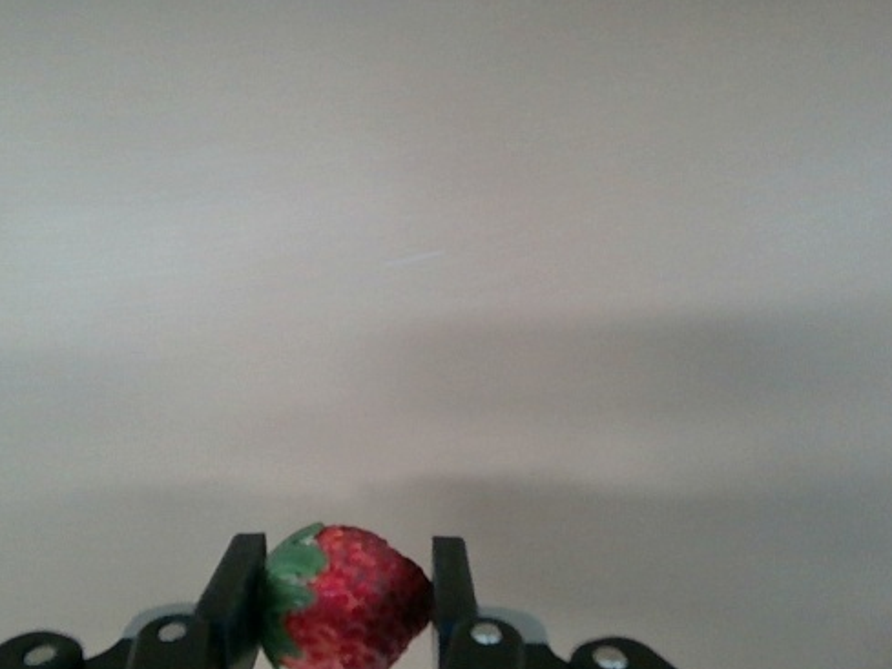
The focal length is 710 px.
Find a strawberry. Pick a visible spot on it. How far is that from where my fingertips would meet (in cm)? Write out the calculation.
Where the fingertips would meet: at (352, 576), depth ≈ 16.4 cm
Strawberry: at (347, 600), depth ≈ 13.7 cm
Ahead = object depth − fingertip depth = 13.7 − 16.4 = -2.7 cm
Right of the fingertips ≈ 0.1 cm
Down from the fingertips ≈ -0.5 cm
Total distance = √(ahead² + right² + down²) = √((-2.7)² + 0.1² + (-0.5)²) = 2.7 cm
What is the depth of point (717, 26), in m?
0.22
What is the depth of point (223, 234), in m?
0.23
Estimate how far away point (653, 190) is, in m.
0.22
